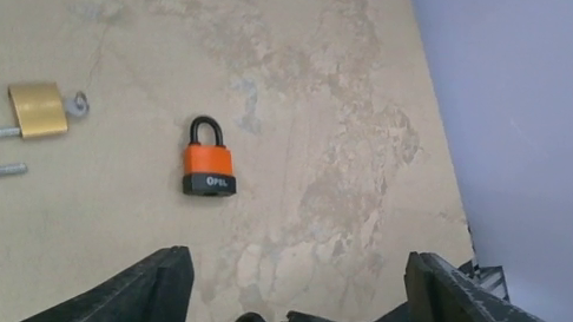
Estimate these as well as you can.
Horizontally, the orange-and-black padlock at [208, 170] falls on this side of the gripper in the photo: left
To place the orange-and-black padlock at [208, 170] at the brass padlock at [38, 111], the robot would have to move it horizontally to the left in the image.
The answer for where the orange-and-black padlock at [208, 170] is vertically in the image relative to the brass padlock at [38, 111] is down.
